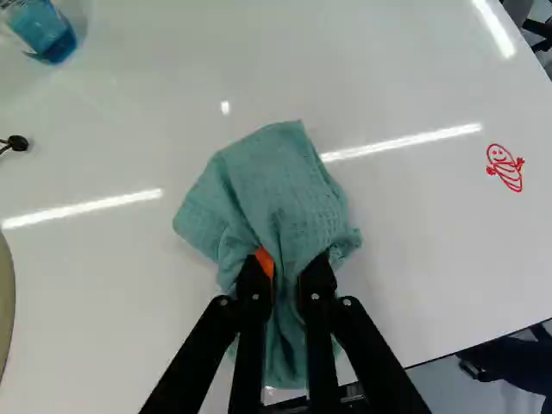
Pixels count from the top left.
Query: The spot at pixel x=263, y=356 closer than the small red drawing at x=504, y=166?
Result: Yes.
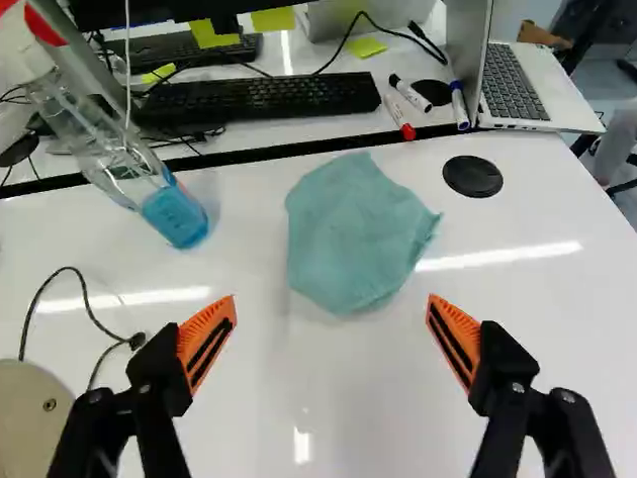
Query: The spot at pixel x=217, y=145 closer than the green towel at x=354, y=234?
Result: No.
